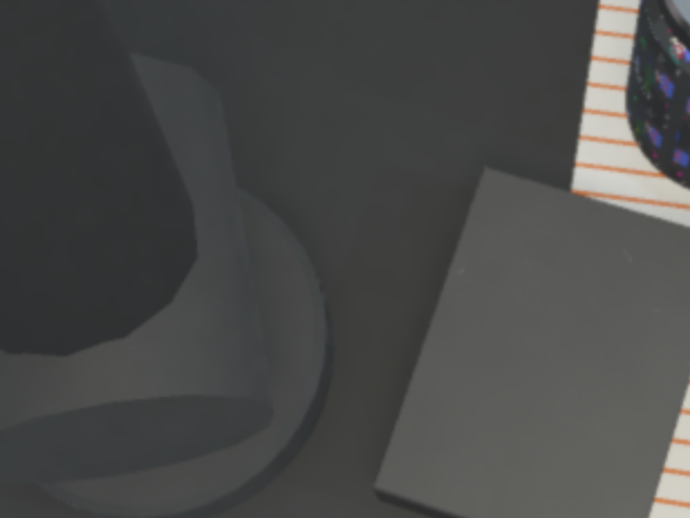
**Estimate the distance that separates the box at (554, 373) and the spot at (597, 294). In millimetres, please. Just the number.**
35

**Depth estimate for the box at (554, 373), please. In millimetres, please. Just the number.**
584

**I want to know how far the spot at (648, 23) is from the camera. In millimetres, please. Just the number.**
544

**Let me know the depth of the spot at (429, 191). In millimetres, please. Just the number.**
647

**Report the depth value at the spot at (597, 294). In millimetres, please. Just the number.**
591

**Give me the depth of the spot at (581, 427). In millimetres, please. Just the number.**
577

